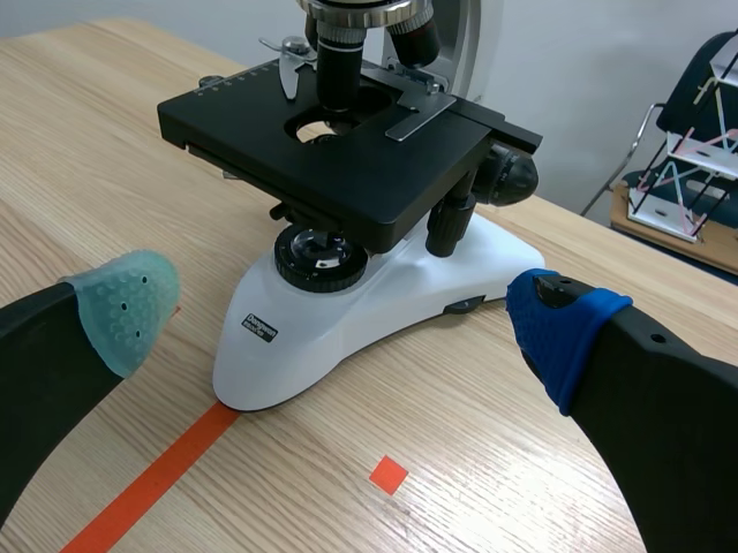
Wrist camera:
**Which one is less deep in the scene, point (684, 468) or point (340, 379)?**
point (684, 468)

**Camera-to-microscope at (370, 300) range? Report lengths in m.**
about 0.316 m

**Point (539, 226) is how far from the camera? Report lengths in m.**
about 0.520 m

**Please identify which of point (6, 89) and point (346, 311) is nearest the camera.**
point (346, 311)

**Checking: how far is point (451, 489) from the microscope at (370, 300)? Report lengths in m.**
about 0.137 m

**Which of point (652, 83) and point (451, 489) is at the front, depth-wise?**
point (451, 489)

